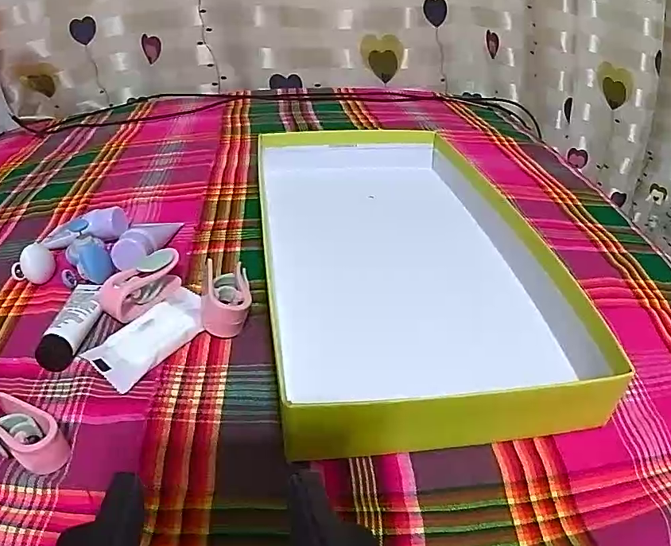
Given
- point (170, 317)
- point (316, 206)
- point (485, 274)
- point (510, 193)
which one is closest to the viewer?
point (170, 317)

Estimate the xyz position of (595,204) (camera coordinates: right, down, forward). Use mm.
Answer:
(237, -69, 394)

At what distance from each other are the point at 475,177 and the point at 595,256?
0.103 meters

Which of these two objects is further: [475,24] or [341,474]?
[475,24]

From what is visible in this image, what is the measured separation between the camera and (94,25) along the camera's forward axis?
606 mm

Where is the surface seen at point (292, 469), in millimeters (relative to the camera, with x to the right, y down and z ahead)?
(-14, 74, 174)

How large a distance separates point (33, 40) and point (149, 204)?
46.0 centimetres

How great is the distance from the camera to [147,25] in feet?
2.038

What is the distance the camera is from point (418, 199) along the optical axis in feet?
1.194

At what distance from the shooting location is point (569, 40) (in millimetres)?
622

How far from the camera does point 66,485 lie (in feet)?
0.516

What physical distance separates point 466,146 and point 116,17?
52.4cm

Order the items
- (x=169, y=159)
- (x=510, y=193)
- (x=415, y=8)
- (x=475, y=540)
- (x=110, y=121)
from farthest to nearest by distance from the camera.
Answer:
(x=415, y=8)
(x=110, y=121)
(x=169, y=159)
(x=510, y=193)
(x=475, y=540)

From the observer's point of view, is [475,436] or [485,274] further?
[485,274]

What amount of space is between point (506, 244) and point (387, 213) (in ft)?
0.286

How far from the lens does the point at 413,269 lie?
28.6 cm

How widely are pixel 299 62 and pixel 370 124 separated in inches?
8.45

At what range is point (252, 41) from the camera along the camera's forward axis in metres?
0.641

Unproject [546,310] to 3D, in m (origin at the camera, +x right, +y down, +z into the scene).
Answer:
(0.118, 0.016, 0.253)

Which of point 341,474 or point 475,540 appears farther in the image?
point 341,474

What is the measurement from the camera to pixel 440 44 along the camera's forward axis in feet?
2.201

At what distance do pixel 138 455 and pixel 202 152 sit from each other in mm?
339

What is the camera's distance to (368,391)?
0.681 ft
